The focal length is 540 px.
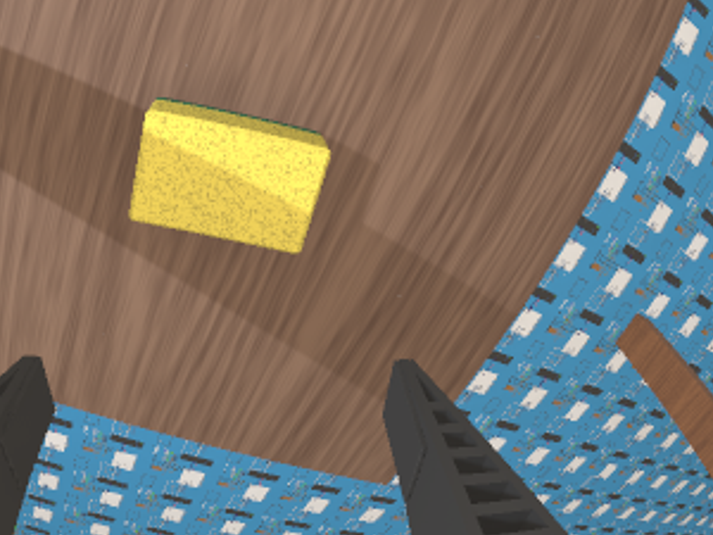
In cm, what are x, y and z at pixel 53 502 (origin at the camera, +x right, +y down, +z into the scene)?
(-101.8, 82.2, 153.1)

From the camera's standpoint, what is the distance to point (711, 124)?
128.0cm

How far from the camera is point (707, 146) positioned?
1.309 metres

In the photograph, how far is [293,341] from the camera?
372 millimetres

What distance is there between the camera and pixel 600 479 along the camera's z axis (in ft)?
6.501

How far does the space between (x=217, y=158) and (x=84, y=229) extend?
10.9cm

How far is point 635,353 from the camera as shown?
1.497 metres

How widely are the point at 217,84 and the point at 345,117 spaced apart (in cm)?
7.4

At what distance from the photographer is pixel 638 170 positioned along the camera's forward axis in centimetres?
130.3

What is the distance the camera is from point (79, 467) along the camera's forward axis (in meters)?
1.461

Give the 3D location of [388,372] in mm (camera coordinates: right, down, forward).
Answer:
(25, 77, 401)

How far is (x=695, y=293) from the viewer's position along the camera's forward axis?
1.568m

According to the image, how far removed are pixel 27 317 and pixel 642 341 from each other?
63.48 inches
